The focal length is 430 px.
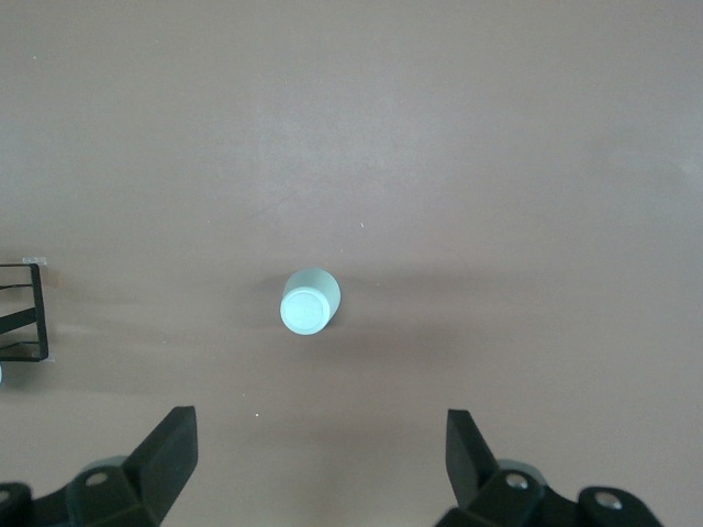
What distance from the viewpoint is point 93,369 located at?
57.7 cm

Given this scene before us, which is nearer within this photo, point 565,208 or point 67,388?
point 565,208

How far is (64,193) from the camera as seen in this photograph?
1.778 feet

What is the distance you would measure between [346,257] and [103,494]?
461mm

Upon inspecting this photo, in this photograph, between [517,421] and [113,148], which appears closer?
[113,148]

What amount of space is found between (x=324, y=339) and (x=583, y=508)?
0.486 m

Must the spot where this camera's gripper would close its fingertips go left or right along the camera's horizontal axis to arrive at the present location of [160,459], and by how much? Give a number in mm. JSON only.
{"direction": "left", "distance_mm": 45}

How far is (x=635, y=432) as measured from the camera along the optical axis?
0.592m

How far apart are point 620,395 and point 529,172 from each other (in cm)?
33.5

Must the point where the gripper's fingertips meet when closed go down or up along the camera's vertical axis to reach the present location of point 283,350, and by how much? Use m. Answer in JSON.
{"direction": "down", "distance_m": 0.056}

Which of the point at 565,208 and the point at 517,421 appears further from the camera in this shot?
the point at 517,421

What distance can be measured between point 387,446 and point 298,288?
0.912ft

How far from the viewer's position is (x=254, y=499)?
0.607 m

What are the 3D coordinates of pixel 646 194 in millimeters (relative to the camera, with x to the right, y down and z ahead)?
(377, -91, 544)

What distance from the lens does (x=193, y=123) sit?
529 mm

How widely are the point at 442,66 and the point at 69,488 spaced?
542mm

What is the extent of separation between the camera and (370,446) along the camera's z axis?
595 millimetres

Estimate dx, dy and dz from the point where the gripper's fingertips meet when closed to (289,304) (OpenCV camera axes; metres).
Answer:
(-0.062, -0.016, 0.313)

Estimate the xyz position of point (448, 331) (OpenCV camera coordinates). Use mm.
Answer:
(127, 88, 570)

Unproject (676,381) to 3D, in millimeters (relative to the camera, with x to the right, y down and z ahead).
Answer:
(444, 161, 581)

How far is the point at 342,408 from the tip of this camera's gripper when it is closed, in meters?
0.445

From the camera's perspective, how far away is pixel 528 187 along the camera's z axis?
54.2cm

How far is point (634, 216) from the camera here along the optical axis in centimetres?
54.8

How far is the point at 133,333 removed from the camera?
1.869 feet

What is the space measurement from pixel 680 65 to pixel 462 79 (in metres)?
0.269
